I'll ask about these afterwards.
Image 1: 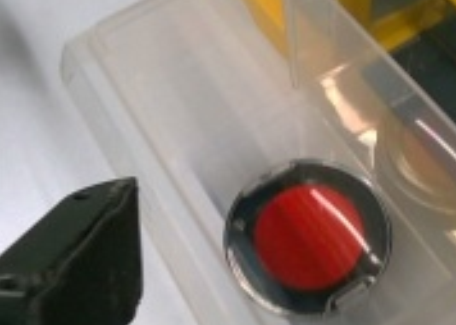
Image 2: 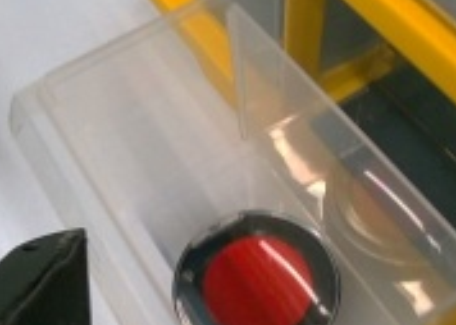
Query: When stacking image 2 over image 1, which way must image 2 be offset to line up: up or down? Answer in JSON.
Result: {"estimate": "up"}
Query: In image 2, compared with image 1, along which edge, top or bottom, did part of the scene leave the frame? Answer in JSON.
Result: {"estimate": "bottom"}
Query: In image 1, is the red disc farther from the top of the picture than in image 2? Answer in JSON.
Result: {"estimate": "no"}
